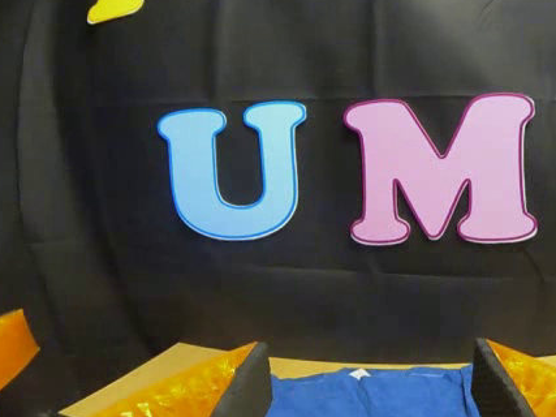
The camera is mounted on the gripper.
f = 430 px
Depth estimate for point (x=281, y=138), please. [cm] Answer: That's 81 cm.
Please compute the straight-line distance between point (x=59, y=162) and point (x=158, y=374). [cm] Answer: I get 59 cm.
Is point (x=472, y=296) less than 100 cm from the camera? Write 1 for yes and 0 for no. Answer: 1
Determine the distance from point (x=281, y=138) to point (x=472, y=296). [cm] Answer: About 52 cm.
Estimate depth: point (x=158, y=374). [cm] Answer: Somewhere near 82 cm.
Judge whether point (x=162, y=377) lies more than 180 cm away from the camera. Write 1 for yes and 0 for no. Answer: 0
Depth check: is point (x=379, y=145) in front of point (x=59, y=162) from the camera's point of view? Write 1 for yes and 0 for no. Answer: 1
